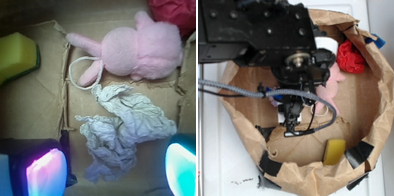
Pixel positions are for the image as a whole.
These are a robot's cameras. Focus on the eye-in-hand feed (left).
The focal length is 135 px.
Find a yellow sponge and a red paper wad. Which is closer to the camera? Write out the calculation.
Yellow sponge: at (8, 58), depth ≈ 10.6 cm
Red paper wad: at (181, 11), depth ≈ 8.6 cm
Comparison: 8.6 < 10.6
Answer: red paper wad
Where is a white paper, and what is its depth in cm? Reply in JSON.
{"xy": [122, 128], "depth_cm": 9.1}
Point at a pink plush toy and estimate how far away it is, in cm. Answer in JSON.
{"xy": [142, 53], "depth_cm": 9.5}
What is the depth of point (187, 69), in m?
0.119
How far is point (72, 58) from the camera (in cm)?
12.9
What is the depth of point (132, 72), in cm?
10.8
